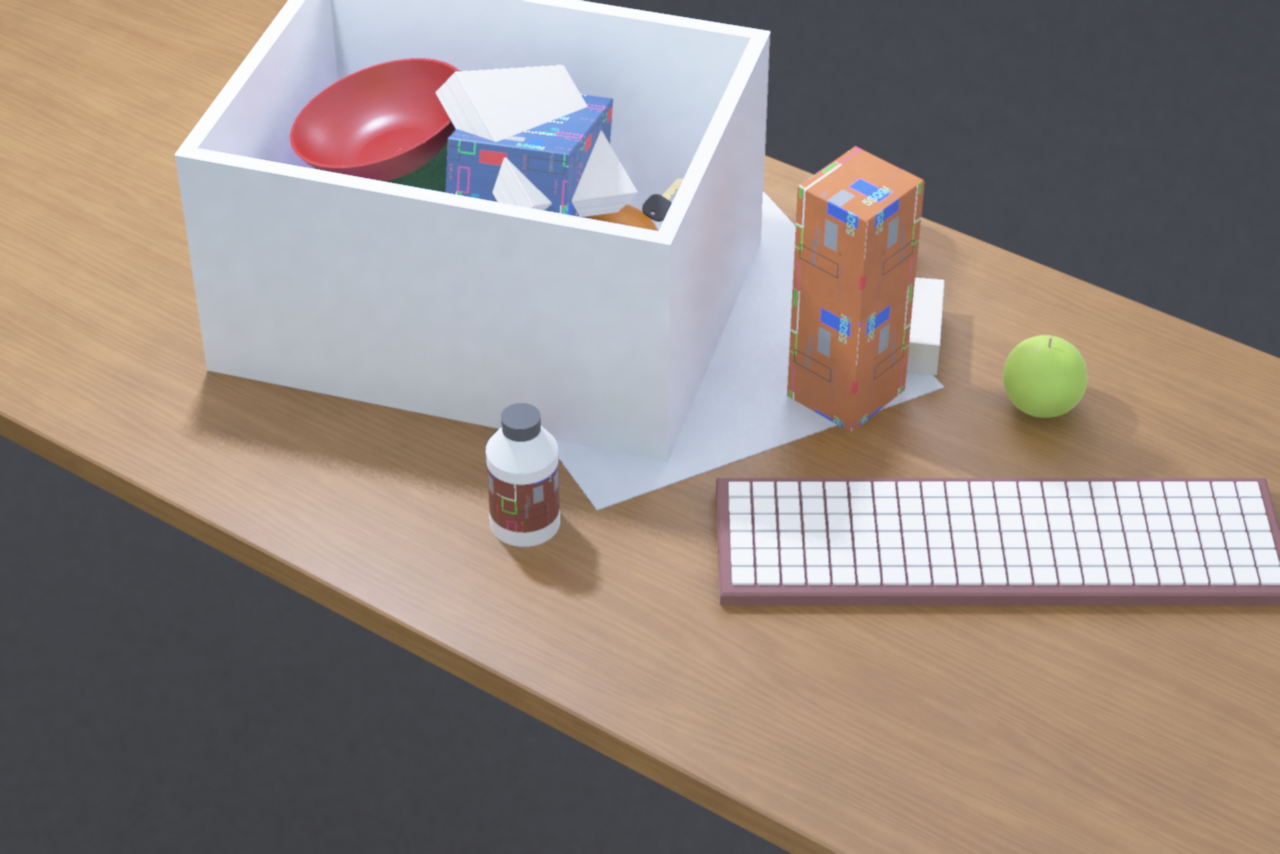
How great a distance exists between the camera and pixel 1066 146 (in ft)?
12.492

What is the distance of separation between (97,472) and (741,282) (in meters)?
0.569

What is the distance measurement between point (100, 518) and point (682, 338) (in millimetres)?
1415

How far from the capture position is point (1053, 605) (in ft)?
6.291

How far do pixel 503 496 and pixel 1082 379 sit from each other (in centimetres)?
48.3

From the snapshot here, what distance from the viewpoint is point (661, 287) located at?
75.51 inches

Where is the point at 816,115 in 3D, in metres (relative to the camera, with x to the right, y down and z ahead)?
(0.269, -0.474, 3.867)

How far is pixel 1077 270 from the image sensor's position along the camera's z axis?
3.584 metres

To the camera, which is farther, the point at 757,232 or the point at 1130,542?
the point at 757,232

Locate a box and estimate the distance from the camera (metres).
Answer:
[853, 287], 1.967 metres

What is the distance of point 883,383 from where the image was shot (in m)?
2.064

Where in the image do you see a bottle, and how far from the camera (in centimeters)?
(523, 478), 191.6 centimeters

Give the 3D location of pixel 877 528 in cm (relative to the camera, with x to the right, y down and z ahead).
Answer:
(18.3, 7.8, 196.0)

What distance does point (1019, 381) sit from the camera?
2044 millimetres

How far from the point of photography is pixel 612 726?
1.827m

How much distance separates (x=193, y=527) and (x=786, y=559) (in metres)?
0.470

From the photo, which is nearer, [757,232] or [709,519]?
[709,519]

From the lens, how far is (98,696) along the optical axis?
2981mm

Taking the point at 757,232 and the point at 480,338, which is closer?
the point at 480,338
